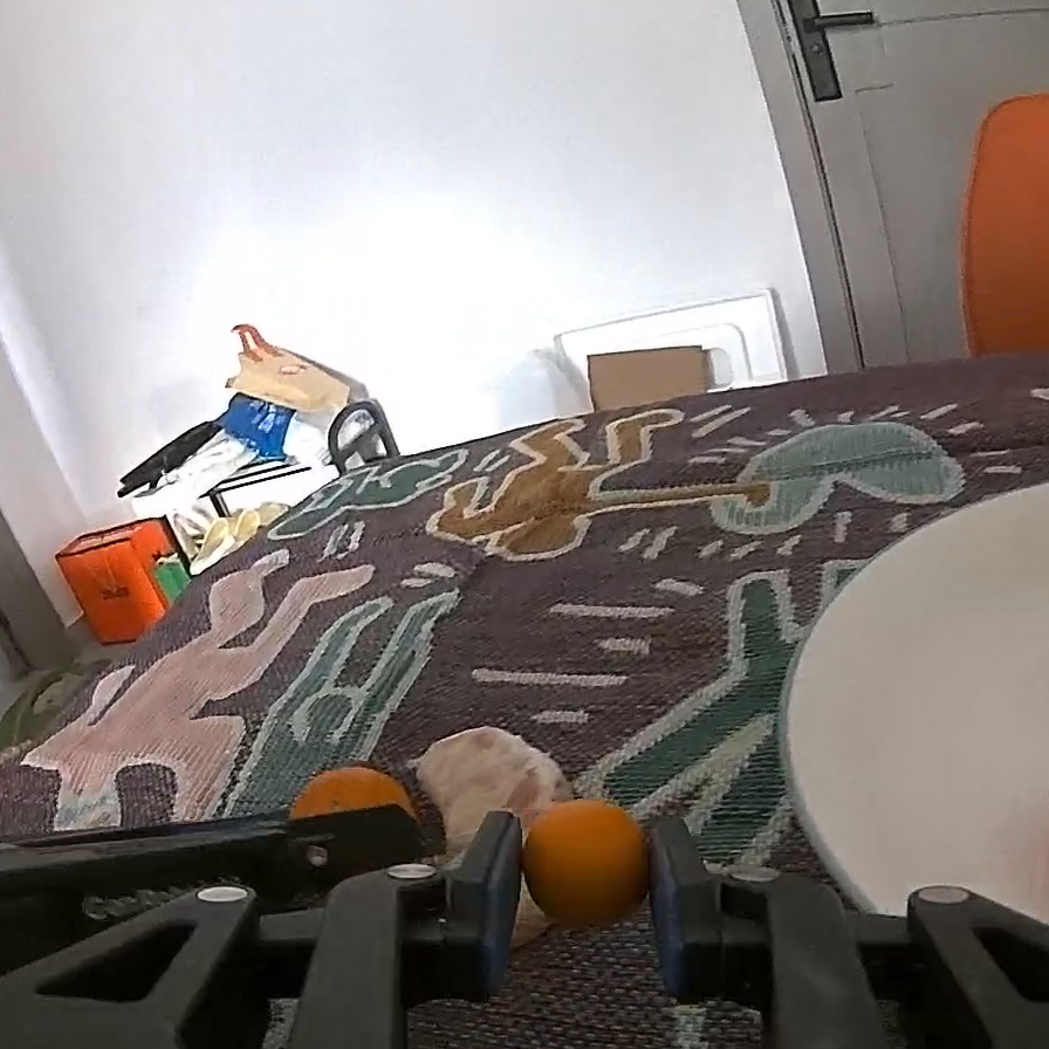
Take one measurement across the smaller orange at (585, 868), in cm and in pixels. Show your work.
Actual size ~ 1.9 cm
Edge pixels: (585, 800), (585, 927)
Size in the image = 927 - 800 = 127 px
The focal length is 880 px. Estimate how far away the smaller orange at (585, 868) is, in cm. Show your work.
Depth = focal length * actual size / size in the image = 880 * 1.9 / 127 = 13.2 cm
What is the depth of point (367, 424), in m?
1.912
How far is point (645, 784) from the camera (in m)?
0.257
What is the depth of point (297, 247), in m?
1.798
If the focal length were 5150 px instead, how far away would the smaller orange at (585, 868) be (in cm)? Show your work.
Depth = focal length * actual size / size in the image = 5150 * 1.9 / 127 = 77.0 cm
